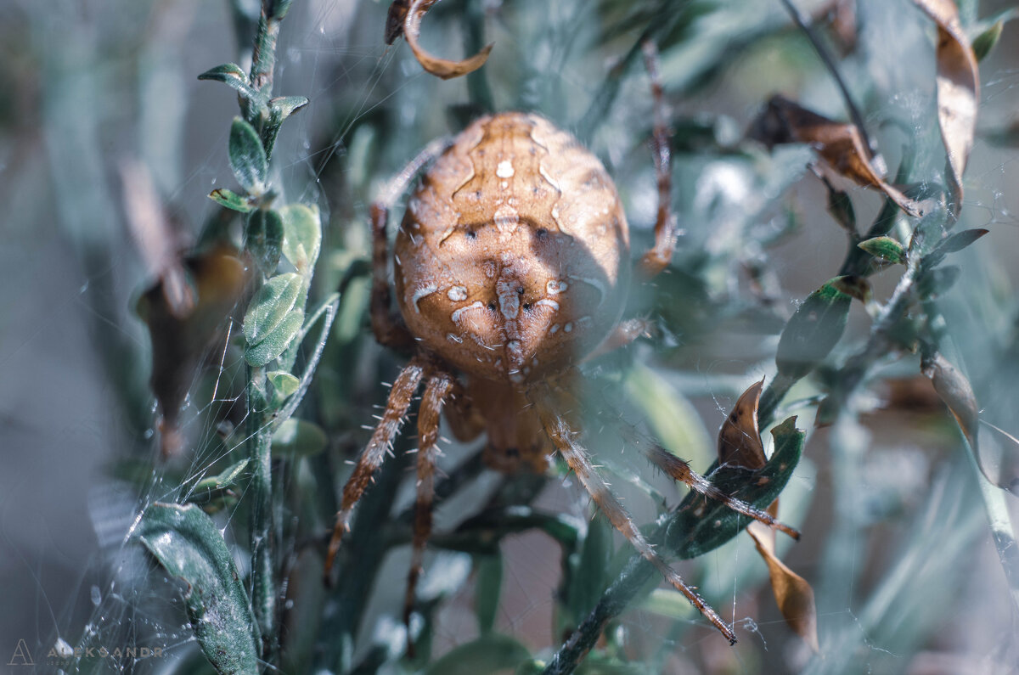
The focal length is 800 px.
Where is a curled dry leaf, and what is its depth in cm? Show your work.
Location: (763, 537)
Opposite edges: (737, 402), (814, 650)
Span in pixels = √((814 - 737)² + (650 - 402)²) = 260 px
Actual span ≈ 1.3 cm
Distance from the camera = focal length × actual span / span in pixels = 800 × 1.3 / 260 = 4.0 cm
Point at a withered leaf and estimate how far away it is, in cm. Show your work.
Location: (188, 330)
Opposite edges: (162, 451), (221, 247)
Span in pixels = √((221 - 162)² + (451 - 247)²) = 212 px
Actual span ≈ 1.3 cm
Distance from the camera = focal length × actual span / span in pixels = 800 × 1.3 / 212 = 4.9 cm
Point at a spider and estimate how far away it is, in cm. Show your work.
Location: (513, 310)
Opposite edges: (407, 615), (516, 115)
Span in pixels = √((516 - 407)² + (615 - 115)²) = 512 px
Actual span ≈ 3.1 cm
Distance from the camera = focal length × actual span / span in pixels = 800 × 3.1 / 512 = 4.8 cm
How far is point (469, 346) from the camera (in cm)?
4.9
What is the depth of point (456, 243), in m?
0.047
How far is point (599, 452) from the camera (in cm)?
4.8
